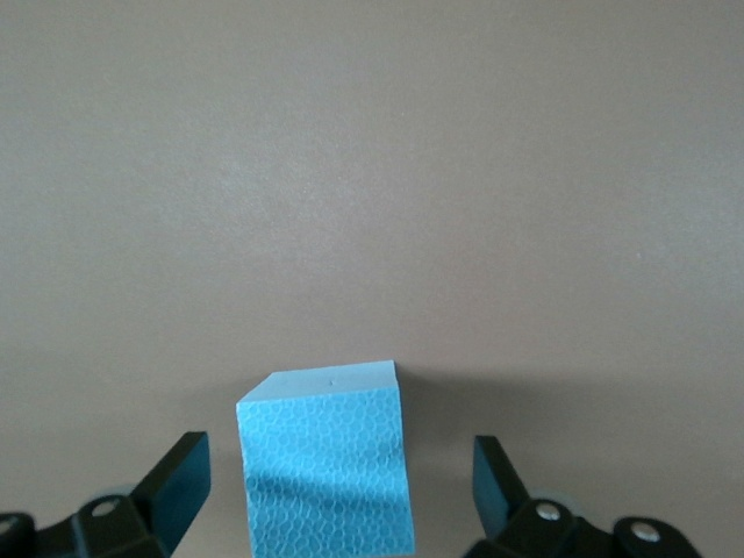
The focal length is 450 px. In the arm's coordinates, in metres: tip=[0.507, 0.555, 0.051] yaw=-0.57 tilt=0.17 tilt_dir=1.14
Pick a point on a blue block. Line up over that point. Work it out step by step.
Blue block: pixel (328, 459)
Going straight down, the gripper lands at: (345, 444)
Gap right in the image ≈ -0.004 m
Gap up in the image ≈ 0.000 m
Image right, in the arm's axes = (cos(yaw), sin(yaw)) = (cos(-0.57), sin(-0.57)) = (0.842, -0.540)
Image up, in the arm's axes = (-sin(yaw), cos(yaw)) = (0.540, 0.842)
Move = gap right × image right + gap up × image up = -0.004 × (0.842, -0.540) + 0.000 × (0.540, 0.842) = (-0.003, 0.002) m
Target = tip + move = (0.507, 0.555) + (-0.003, 0.002) = (0.504, 0.557) m
Distance to move = √((-0.003)² + 0.002²) = 0.004 m
Lined up to begin with (within 0.02 m)? 0.004 < 0.02, so yes
